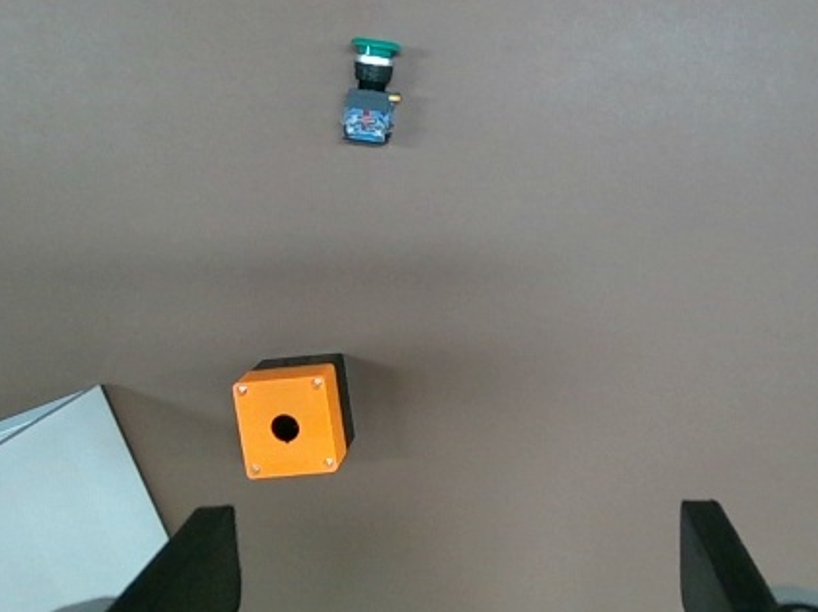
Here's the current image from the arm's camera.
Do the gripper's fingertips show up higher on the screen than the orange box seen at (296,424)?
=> No.
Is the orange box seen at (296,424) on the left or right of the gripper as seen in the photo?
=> Left.
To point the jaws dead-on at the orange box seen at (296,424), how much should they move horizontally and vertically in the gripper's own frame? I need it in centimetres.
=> 15cm to the left, 13cm down.
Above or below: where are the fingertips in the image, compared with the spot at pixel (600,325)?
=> Below.
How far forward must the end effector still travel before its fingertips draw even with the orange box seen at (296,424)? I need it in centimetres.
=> ~40cm.
